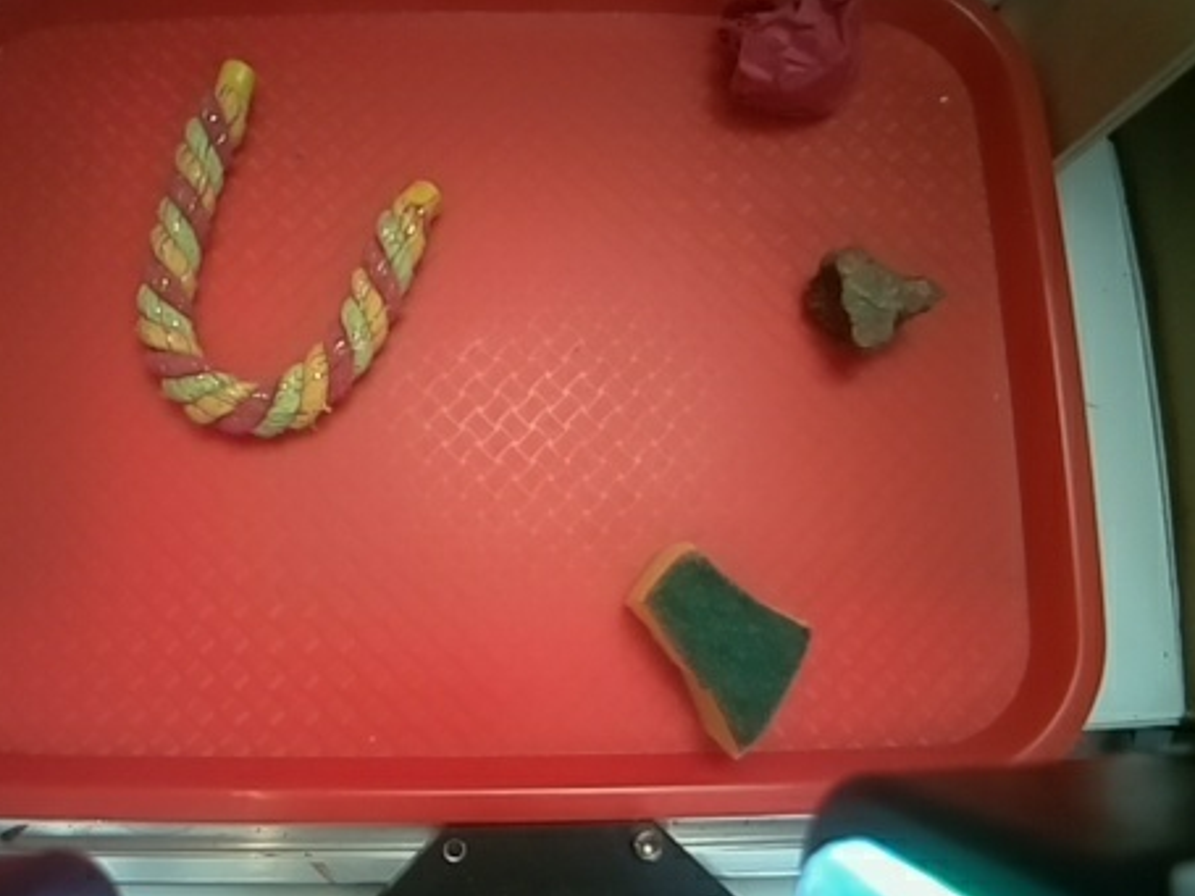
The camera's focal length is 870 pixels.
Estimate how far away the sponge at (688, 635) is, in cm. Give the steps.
True size ≈ 5.7 cm
Endpoints: (630, 594), (783, 701)
Apparent size = sqrt((783 - 630)^2 + (701 - 594)^2) = 187 px
Depth = focal length * true size / apparent size = 870 * 5.7 / 187 = 26.5 cm
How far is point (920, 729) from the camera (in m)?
0.295
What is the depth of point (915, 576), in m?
0.299
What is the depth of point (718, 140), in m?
0.313
